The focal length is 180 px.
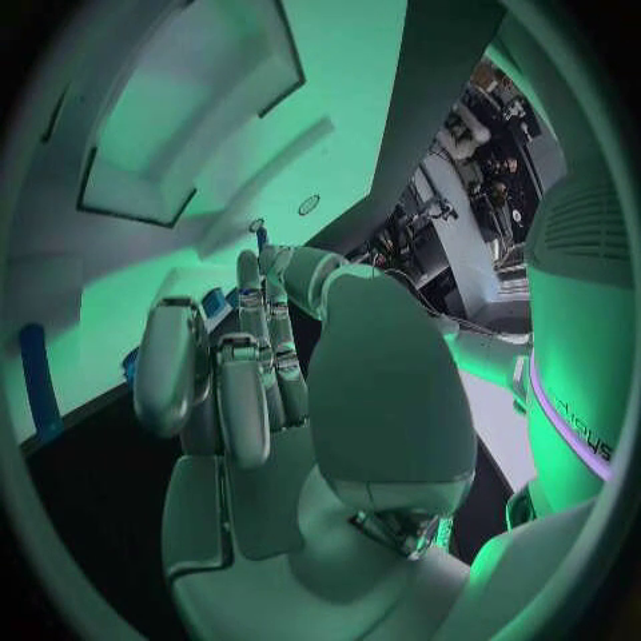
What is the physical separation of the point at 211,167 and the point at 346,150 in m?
0.103

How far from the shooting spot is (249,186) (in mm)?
90

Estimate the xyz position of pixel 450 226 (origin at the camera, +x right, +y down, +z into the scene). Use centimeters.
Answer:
(203.4, -112.6, 211.8)

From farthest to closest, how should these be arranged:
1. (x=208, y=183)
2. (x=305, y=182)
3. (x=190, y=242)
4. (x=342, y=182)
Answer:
1. (x=342, y=182)
2. (x=305, y=182)
3. (x=190, y=242)
4. (x=208, y=183)

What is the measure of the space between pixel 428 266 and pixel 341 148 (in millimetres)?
1477

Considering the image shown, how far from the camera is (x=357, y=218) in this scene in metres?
0.312

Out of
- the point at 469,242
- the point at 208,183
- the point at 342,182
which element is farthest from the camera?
the point at 469,242

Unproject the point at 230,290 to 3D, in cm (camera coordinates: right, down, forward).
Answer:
(-10.0, -2.7, 19.7)

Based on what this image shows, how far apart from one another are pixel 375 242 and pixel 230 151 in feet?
2.131

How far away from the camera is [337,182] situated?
152 mm

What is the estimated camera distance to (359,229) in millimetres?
402

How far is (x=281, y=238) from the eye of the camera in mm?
179

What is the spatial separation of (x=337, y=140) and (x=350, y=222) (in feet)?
0.720

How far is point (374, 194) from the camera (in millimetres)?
249

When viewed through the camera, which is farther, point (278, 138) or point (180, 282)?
point (180, 282)

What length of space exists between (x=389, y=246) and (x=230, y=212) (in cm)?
61.7

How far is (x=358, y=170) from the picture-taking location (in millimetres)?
155

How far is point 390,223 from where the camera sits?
546 mm

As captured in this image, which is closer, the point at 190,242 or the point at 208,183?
the point at 208,183

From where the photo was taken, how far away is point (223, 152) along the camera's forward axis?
2.39 inches

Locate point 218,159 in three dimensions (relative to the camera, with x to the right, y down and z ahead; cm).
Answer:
(-4.4, -5.8, 6.2)

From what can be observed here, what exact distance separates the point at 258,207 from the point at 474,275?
10.781 ft

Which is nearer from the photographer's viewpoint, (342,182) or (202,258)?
(202,258)
